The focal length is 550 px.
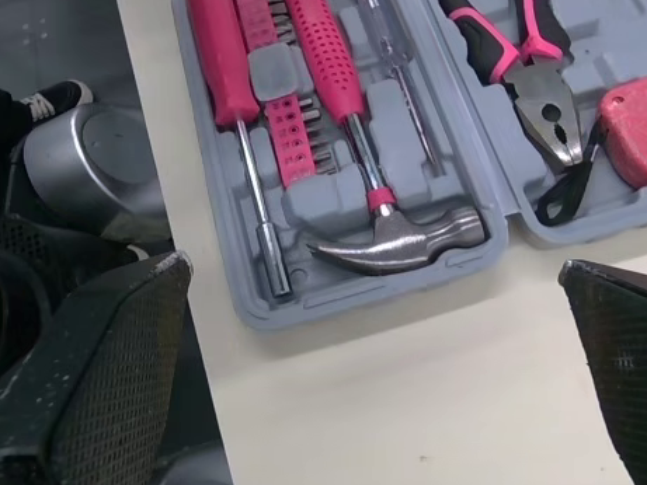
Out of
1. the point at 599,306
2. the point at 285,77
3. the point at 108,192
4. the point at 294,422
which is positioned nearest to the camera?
the point at 599,306

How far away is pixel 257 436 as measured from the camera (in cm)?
22.8

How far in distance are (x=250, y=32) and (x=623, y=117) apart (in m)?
0.188

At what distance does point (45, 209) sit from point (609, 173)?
0.320 m

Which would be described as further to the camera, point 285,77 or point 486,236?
point 285,77

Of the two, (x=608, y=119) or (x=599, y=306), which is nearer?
(x=599, y=306)

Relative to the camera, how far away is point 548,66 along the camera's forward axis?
25.3cm

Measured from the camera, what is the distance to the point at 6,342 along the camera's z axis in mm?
247

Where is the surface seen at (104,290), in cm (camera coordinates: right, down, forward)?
(-3.0, 0.7, 7.6)

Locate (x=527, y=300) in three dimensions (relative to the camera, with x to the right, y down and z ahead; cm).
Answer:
(8.8, 2.5, 23.3)

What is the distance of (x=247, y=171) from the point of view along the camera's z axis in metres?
0.257

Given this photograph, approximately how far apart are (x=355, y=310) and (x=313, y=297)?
22 mm

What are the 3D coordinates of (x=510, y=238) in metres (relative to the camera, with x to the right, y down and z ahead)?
(0.084, -0.002, 0.243)

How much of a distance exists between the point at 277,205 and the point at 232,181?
25 mm

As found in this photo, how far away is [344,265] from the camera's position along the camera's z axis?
0.781 feet

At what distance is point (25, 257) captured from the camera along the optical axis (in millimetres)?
275

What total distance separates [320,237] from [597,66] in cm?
15.5

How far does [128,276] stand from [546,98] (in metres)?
0.224

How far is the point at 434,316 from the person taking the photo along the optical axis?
9.28 inches

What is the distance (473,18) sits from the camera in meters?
0.264

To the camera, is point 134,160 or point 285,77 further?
point 134,160

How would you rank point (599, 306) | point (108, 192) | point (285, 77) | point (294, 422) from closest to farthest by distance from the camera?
point (599, 306), point (294, 422), point (285, 77), point (108, 192)

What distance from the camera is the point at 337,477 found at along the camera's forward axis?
0.220 m
